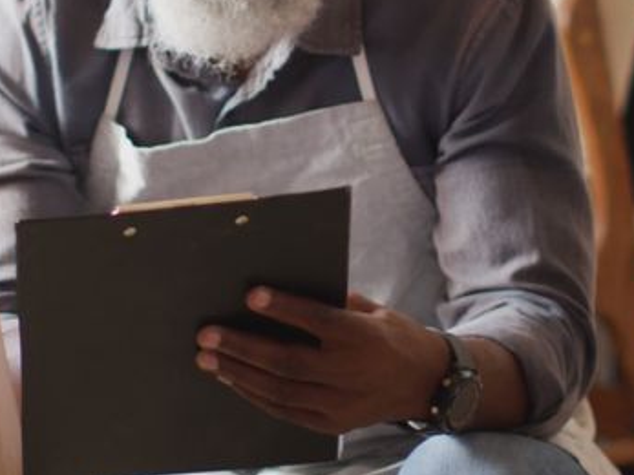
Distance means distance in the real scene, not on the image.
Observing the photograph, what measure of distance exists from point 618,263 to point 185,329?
4.20 ft

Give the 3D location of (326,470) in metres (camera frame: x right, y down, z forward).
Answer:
(0.01, 0.17, 2.00)

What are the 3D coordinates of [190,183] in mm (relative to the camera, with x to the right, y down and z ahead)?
(-95, -41, 2051)

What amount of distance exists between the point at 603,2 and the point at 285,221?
1.30 meters

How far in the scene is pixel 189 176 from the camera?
6.72 ft

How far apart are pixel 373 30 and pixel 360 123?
0.24 feet

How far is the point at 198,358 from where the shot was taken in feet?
5.89

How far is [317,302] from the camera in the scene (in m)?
1.79

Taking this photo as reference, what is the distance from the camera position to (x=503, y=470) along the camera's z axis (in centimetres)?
184

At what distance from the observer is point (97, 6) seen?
2.08 m

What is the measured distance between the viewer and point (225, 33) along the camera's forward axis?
2019 millimetres

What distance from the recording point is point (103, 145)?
2.08m

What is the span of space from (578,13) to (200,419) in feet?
3.77

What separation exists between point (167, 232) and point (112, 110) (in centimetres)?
37

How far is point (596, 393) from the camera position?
10.1ft

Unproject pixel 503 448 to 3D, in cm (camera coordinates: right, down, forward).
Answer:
(13, 14, 187)

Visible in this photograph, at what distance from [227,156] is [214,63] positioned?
72 mm

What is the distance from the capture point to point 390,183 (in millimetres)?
2052
